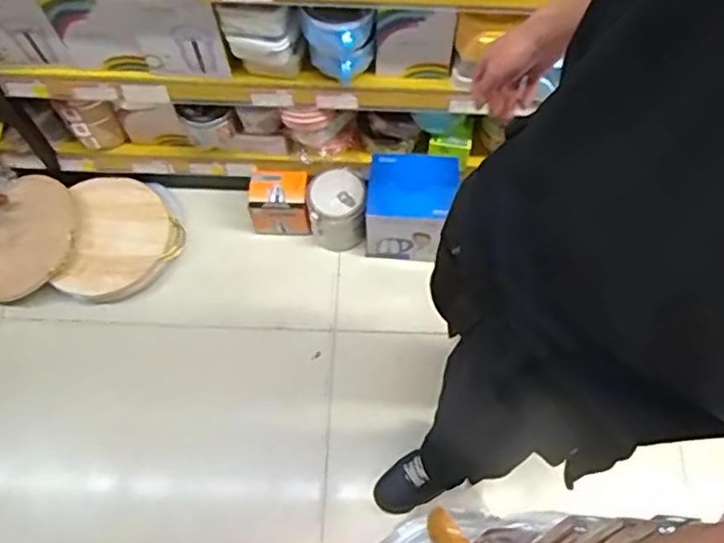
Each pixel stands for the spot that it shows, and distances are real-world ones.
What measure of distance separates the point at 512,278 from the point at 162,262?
1195 millimetres

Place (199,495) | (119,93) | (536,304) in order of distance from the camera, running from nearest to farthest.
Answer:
(536,304) → (119,93) → (199,495)

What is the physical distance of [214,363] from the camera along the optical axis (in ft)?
4.867

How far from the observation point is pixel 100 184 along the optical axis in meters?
1.539

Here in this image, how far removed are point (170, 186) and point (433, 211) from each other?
643 mm

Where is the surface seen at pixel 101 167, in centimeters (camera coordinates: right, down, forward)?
(-61.3, -24.4, 153.2)

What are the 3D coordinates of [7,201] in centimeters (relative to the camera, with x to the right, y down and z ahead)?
(-79.7, -15.8, 147.2)

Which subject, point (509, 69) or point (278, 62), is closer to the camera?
point (509, 69)

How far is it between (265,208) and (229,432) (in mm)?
516

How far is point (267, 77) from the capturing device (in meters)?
1.286

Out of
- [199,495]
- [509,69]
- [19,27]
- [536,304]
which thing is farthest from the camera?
[199,495]

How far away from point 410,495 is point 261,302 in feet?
1.847

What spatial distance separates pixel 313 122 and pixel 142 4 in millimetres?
403

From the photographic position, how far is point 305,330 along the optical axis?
153.7 centimetres

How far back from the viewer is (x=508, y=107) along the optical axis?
764 millimetres

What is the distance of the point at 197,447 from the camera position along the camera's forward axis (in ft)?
4.651

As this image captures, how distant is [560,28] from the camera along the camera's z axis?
2.102 ft

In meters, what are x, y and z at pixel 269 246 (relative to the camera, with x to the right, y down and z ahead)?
(-0.228, -0.063, 1.592)

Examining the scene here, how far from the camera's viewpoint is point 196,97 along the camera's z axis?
1.321 metres

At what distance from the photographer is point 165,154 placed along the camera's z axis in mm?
1520

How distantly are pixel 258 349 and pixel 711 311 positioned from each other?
1.263 metres

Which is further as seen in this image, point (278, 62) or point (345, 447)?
point (345, 447)

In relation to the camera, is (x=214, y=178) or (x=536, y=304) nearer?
(x=536, y=304)
